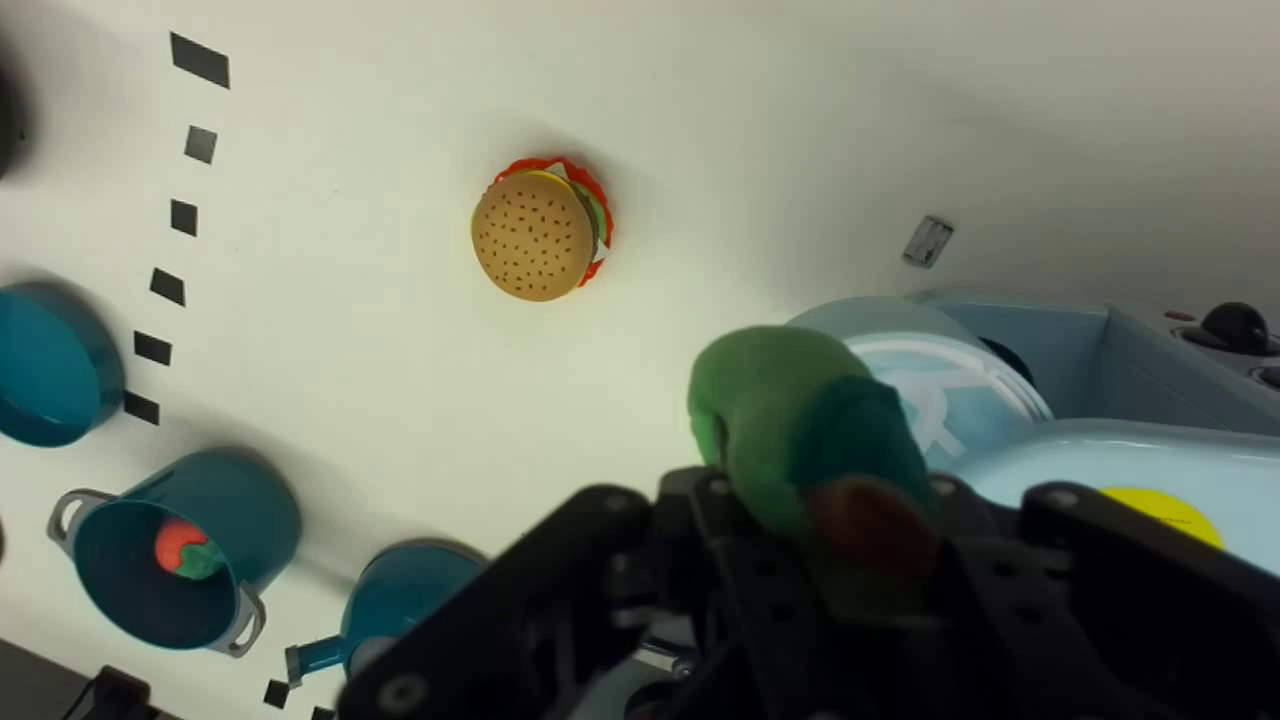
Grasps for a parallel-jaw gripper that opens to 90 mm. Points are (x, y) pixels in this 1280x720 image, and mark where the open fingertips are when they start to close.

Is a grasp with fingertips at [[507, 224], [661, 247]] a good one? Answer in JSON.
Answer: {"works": false, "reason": "finger_hits_object"}

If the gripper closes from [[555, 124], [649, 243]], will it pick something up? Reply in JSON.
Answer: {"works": false, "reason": "slips"}

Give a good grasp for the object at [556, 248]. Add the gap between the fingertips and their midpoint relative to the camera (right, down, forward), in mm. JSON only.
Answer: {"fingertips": [[501, 159], [590, 297]], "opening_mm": 89, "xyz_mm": [-53, -73, 407]}

